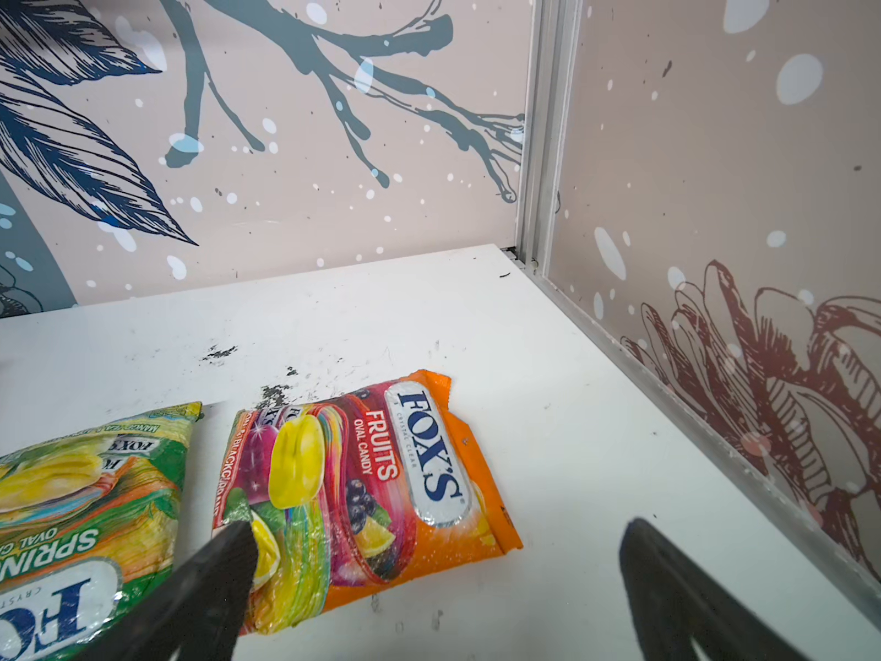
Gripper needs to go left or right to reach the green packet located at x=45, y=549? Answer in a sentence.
With the gripper as reference, the green packet located at x=45, y=549 sits to the left.
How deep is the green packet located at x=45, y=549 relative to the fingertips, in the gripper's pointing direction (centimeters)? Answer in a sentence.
Along the tool axis, the green packet located at x=45, y=549 sits beyond the tool tip by 4.9 cm.
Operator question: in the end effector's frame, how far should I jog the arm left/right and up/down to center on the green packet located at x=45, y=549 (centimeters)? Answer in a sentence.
To line the gripper up with the green packet located at x=45, y=549 in its own frame, it should move 18.7 cm to the left and 7.9 cm down.
